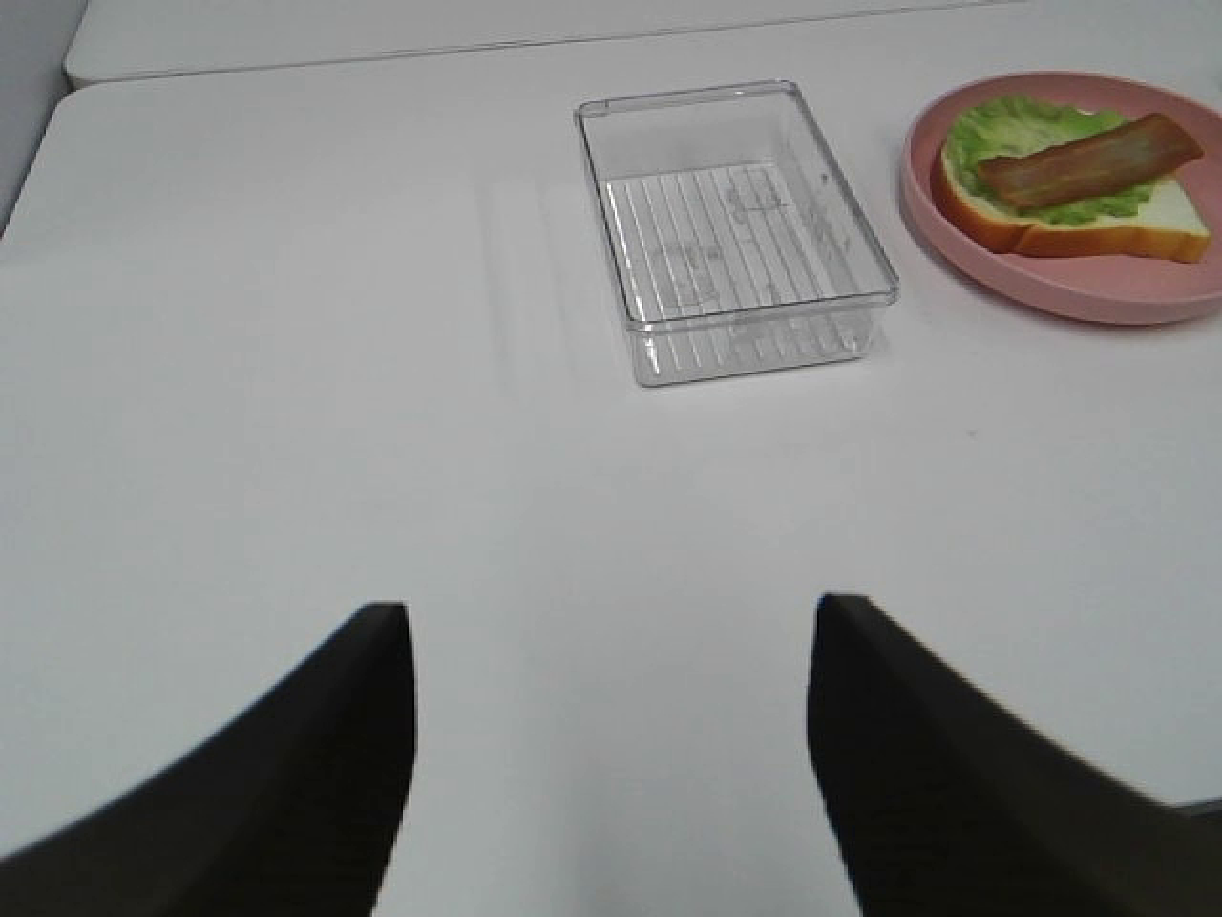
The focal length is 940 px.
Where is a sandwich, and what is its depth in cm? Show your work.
Position in the image: (1041, 180)
Edge pixels: (932, 173), (1176, 180)
Size in pixels = √((1176 - 932)² + (180 - 173)²) = 244 px
Physical size ≈ 13.2 cm
Depth = focal length × physical size / size in pixels = 940 × 13.2 / 244 = 50.9 cm
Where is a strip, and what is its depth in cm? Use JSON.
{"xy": [1148, 148], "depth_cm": 53.7}
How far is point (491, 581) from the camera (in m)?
0.41
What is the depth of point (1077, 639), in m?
0.39
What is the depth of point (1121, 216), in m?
0.52
